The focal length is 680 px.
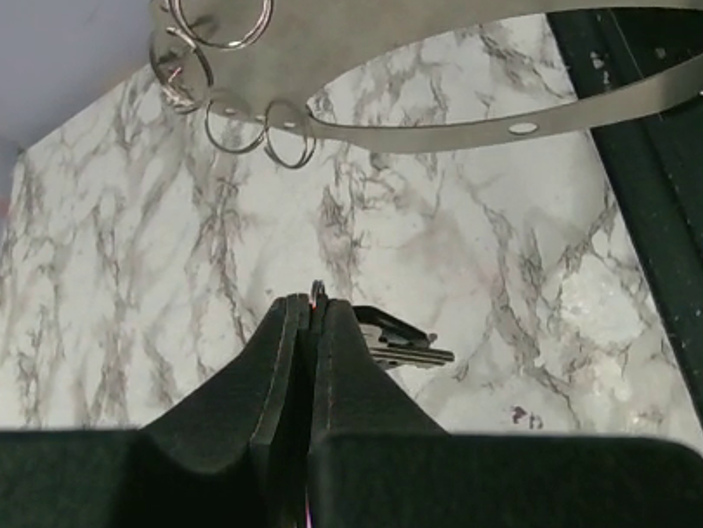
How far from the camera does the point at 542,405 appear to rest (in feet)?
1.314

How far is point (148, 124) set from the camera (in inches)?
29.76

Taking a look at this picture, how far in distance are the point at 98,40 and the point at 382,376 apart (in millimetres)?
819

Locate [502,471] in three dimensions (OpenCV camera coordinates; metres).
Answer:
(0.007, 0.010, 0.034)

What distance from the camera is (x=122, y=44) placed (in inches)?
32.02

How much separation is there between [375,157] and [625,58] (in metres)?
0.196

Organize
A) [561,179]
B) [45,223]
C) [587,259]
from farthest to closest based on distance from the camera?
[45,223] > [561,179] > [587,259]

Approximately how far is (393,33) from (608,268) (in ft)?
0.999

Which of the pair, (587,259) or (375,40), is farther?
(587,259)

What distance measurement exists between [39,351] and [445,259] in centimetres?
48.0

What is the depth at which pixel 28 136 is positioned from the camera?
3.061ft

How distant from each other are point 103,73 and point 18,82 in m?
0.108

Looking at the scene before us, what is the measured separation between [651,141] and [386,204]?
192mm

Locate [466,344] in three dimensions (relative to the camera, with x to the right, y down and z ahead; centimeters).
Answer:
(7.3, 5.1, 44.1)

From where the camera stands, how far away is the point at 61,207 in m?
0.803

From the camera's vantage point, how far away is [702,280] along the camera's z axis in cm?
37.8

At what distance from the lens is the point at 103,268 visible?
2.325ft

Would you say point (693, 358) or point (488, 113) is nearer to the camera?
point (693, 358)

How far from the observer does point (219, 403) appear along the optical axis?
9.1 cm

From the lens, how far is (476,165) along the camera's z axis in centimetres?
48.3

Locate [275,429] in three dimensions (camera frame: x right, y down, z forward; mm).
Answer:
(-9, 20, 83)

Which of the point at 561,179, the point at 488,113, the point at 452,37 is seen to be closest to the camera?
the point at 561,179
